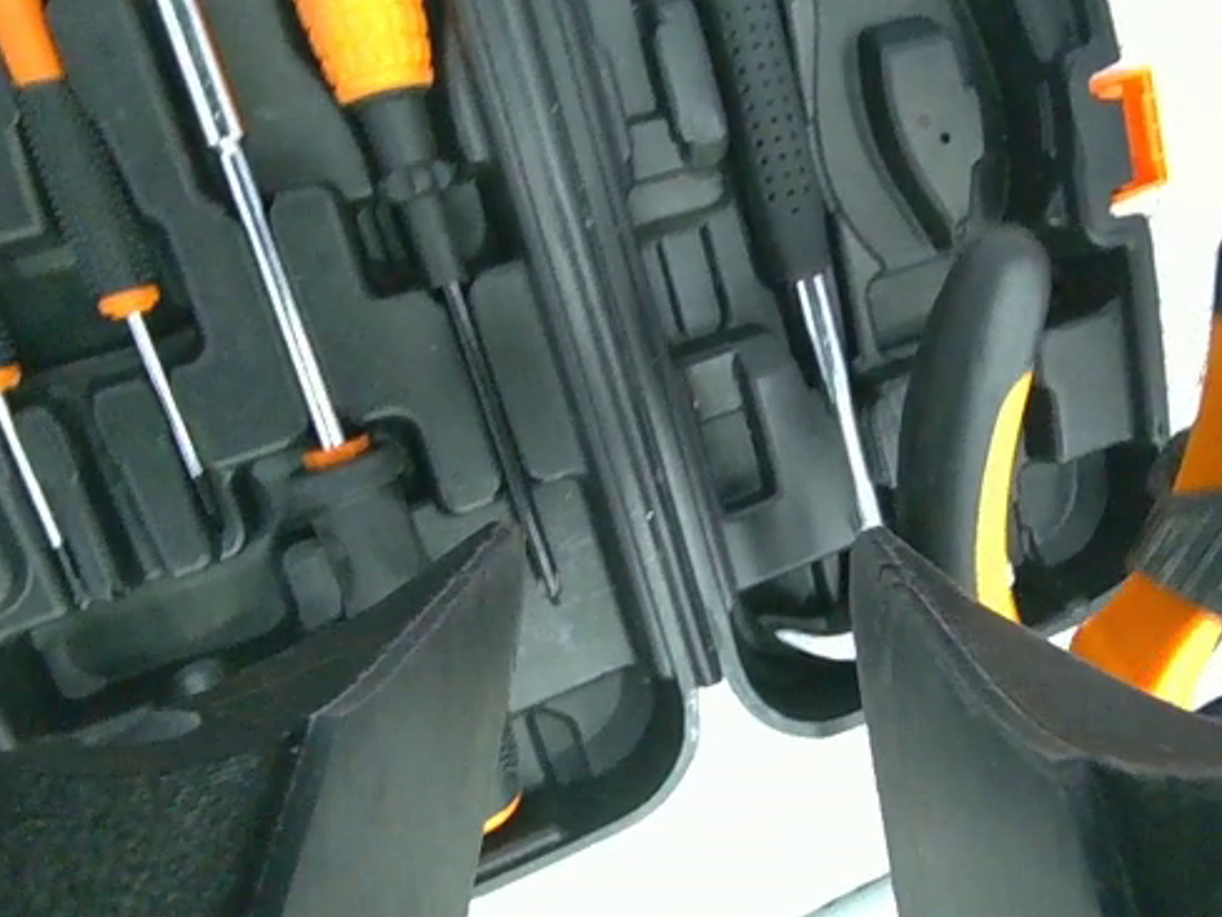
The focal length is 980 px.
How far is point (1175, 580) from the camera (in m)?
0.14
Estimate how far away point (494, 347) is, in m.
0.22
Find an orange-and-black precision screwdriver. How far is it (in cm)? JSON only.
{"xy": [68, 154], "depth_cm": 18.8}
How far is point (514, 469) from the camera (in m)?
0.23
